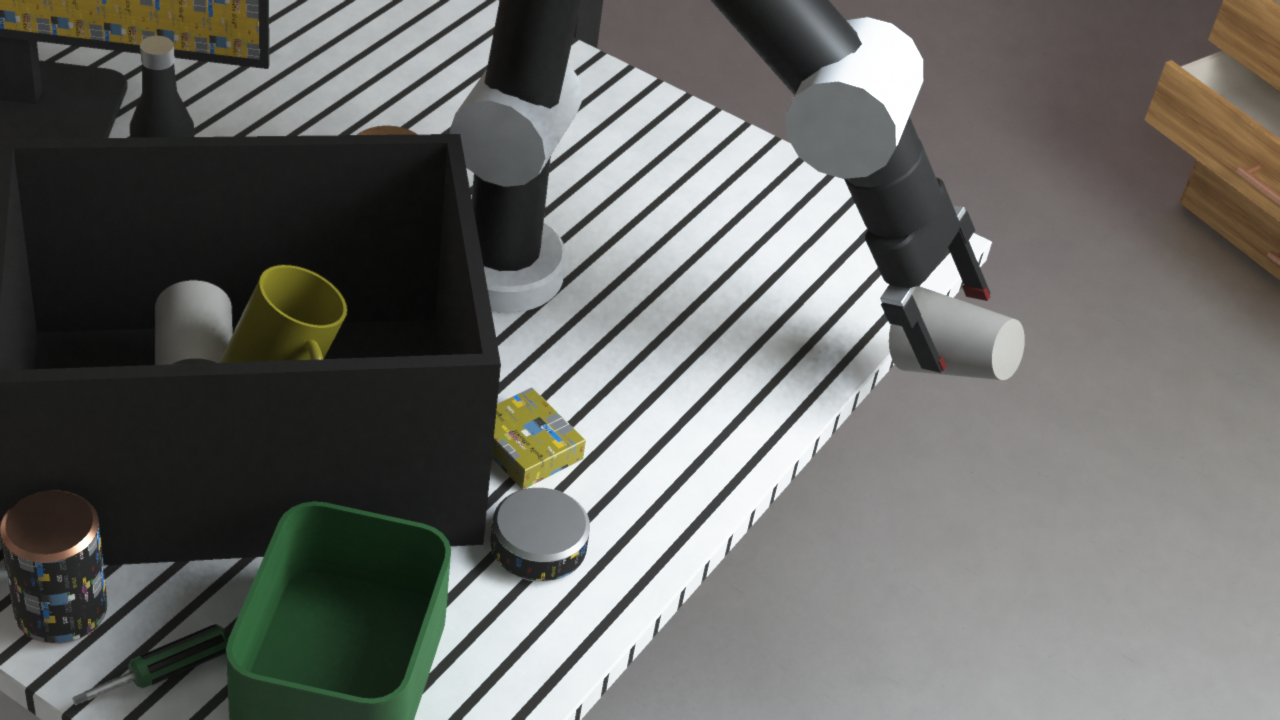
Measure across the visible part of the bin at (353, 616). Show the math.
Physical size ≈ 16.2 cm
Endpoints: (242, 608), (444, 624)
Apparent size = sqrt((444 - 242)^2 + (624 - 608)^2) = 203 px
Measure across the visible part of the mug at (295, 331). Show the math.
Physical size ≈ 7.5 cm
Endpoints: (246, 307), (328, 347)
Apparent size = sqrt((328 - 246)^2 + (347 - 307)^2) = 91 px
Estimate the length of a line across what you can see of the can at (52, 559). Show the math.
Physical size ≈ 12.5 cm
Endpoints: (45, 491), (62, 642)
Apparent size = sqrt((62 - 45)^2 + (642 - 491)^2) = 152 px
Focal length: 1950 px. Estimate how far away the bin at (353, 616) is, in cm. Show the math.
Distance from the camera = focal length * physical size / apparent size = 1950 * 16.2 / 203 = 155.6 cm
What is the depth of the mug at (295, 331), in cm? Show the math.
Distance from the camera = focal length * physical size / apparent size = 1950 * 7.5 / 91 = 160.7 cm
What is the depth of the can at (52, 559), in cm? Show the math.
Distance from the camera = focal length * physical size / apparent size = 1950 * 12.5 / 152 = 160.4 cm
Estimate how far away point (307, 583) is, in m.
1.648
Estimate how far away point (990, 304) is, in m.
2.974
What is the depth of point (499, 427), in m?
1.774
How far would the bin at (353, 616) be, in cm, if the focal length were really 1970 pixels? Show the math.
Distance from the camera = focal length * physical size / apparent size = 1970 * 16.2 / 203 = 157.2 cm
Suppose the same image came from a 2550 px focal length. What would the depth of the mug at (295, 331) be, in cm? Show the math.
Distance from the camera = focal length * physical size / apparent size = 2550 * 7.5 / 91 = 210.2 cm
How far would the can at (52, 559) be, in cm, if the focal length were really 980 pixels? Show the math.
Distance from the camera = focal length * physical size / apparent size = 980 * 12.5 / 152 = 80.6 cm
